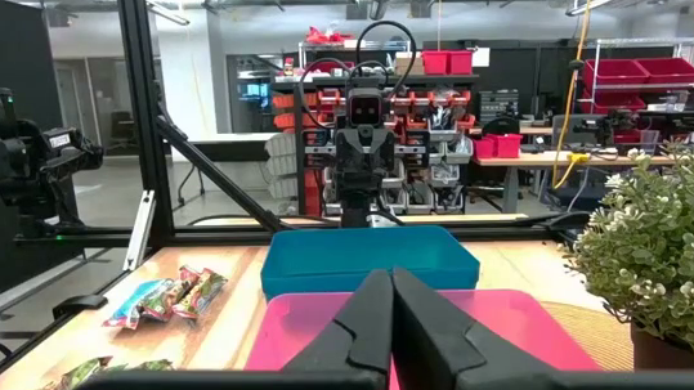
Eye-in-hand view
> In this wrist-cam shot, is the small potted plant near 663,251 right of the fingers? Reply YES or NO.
YES
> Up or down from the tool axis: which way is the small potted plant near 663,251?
down
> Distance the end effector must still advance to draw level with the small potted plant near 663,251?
15.3 centimeters
